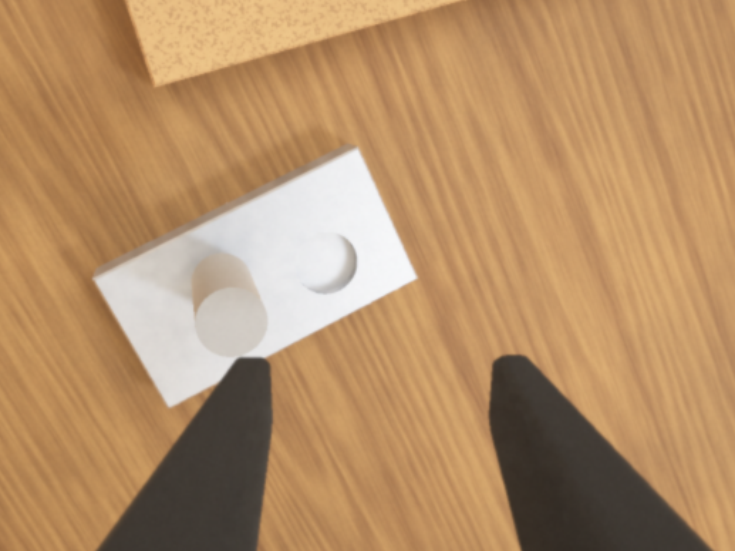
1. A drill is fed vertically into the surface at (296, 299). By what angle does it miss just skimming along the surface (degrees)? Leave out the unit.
90
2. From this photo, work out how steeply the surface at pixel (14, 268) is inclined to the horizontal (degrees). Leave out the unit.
0
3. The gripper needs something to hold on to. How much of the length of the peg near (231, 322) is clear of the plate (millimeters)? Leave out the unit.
29
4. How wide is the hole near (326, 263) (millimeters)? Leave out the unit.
14
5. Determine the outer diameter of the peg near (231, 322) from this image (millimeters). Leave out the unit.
12
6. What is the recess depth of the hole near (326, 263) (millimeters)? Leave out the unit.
3
